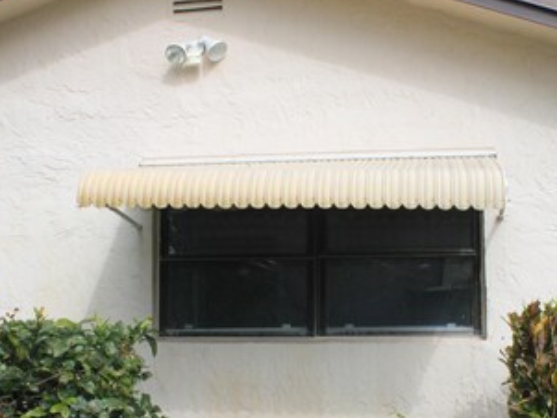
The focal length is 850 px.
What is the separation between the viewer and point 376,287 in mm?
6588

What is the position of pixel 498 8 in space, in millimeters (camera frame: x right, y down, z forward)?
(1576, -1428, 6249)

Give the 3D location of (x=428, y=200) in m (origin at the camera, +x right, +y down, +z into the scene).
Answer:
(0.97, -0.05, 5.52)

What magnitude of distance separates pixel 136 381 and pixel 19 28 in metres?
3.25

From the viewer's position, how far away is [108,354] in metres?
5.58

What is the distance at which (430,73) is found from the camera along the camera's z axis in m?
6.75

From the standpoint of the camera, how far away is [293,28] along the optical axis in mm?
6950

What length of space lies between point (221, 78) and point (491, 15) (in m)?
2.14

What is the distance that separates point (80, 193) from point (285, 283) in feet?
5.83

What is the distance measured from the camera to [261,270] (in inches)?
266

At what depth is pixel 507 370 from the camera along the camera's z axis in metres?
6.15

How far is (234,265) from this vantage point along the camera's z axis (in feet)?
22.2

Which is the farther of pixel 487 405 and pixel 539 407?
pixel 487 405

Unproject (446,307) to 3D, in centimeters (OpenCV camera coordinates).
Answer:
(129, 76, 649)

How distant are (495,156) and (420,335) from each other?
148 centimetres

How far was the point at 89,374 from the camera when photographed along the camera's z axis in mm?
5414

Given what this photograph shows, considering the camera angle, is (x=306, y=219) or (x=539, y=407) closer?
(x=539, y=407)

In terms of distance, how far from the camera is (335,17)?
22.7ft

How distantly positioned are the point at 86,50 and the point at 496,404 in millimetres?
4339

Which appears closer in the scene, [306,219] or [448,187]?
[448,187]

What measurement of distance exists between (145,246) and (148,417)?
5.00ft
